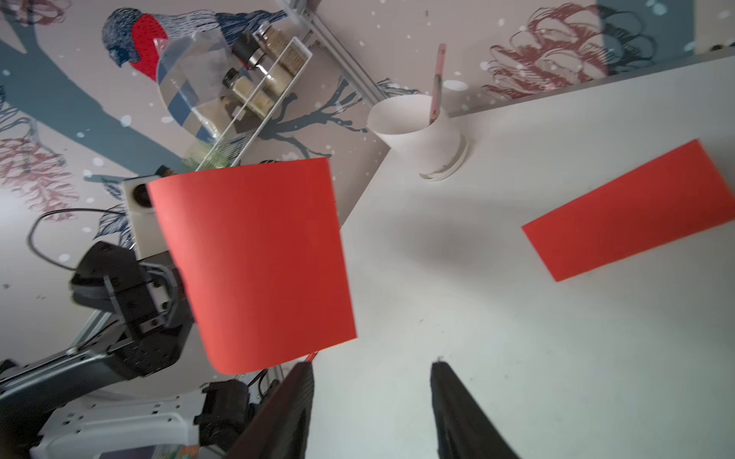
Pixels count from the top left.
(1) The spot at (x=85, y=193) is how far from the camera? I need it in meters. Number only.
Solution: 0.573
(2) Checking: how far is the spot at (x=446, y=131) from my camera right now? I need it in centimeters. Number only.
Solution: 48.7
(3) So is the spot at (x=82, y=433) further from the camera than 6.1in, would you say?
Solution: Yes.
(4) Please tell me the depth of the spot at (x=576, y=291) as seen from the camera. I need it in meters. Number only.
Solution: 0.278
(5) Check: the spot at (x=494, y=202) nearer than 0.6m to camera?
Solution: Yes.
